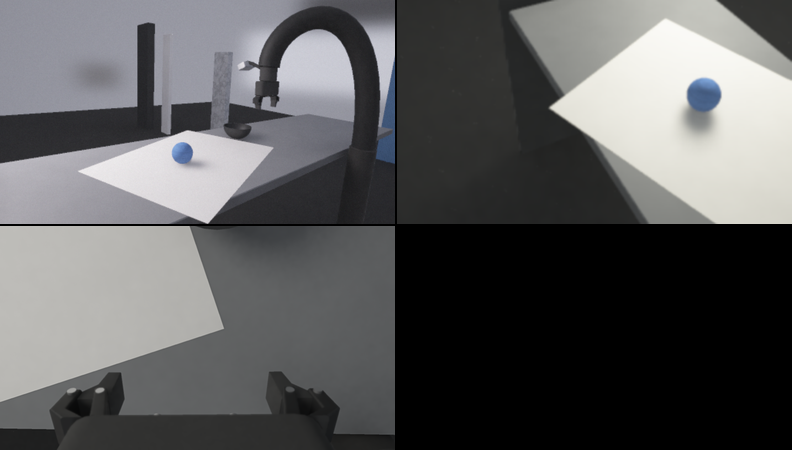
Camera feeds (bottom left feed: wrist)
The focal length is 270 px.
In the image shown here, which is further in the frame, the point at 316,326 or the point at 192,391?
the point at 192,391

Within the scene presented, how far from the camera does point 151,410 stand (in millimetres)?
379

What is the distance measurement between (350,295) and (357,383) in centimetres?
13.0

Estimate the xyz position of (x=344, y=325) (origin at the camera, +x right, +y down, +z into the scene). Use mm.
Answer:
(179, -16, 327)

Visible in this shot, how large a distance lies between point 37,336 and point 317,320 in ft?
1.109

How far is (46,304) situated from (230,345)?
22.2 cm

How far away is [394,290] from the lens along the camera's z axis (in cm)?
30.9

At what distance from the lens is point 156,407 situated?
1.232ft

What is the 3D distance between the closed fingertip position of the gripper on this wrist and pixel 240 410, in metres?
0.231

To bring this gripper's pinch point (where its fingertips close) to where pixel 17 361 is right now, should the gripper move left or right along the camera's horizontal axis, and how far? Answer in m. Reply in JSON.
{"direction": "left", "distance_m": 0.227}

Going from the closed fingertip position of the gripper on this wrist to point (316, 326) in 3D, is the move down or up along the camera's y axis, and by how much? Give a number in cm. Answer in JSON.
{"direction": "up", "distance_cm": 4.4}

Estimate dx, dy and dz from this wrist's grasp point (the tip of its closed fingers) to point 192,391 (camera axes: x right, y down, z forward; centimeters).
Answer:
(-0.6, 4.2, 19.4)

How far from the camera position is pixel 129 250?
28.4cm

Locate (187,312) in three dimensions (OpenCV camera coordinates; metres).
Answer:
(-0.012, -0.030, 0.315)

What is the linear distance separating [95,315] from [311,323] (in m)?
0.259

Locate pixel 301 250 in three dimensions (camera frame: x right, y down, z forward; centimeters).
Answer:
(11.2, -9.4, 28.8)

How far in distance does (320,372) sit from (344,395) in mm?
59

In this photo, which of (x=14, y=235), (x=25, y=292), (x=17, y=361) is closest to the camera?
(x=14, y=235)

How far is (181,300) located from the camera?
30.9 centimetres

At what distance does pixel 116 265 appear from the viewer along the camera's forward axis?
291 millimetres

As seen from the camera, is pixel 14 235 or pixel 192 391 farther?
pixel 192 391

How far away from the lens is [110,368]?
1.138 ft

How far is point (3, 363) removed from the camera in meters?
0.340

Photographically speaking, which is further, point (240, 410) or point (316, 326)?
point (240, 410)

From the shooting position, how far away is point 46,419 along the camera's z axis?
0.382 m

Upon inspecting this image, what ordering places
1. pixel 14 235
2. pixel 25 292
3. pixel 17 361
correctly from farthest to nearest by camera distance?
pixel 17 361 → pixel 25 292 → pixel 14 235

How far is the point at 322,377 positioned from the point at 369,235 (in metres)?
0.179
